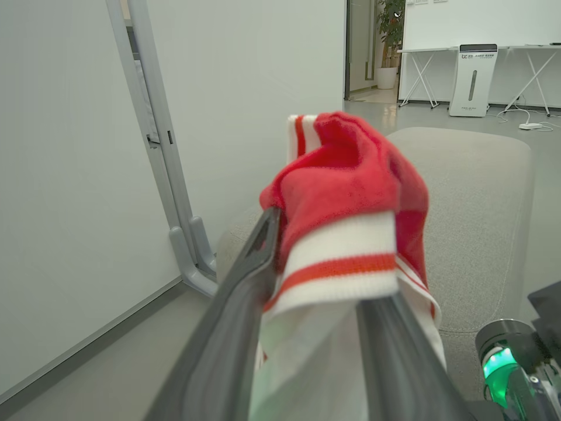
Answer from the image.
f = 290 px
How far away from the viewer does the surface at (103, 156) sit?
A: 211 millimetres
B: 369 millimetres
C: 1134 millimetres
D: 647 millimetres
D
How far away from the viewer does the surface at (529, 35) sit?
A: 5045 millimetres
B: 2612 millimetres
C: 1352 millimetres
D: 9744 millimetres
B
How far away from the viewer does the surface at (126, 97) sit?
A: 652 millimetres
B: 327 millimetres
A
How far away from the viewer does the surface at (56, 27) sit?
A: 522 millimetres
B: 2512 millimetres
C: 882 millimetres
D: 1488 millimetres
A
How far away from the viewer does the surface at (35, 221) sit?
A: 1377 millimetres
B: 579 millimetres
C: 375 millimetres
D: 893 millimetres
B
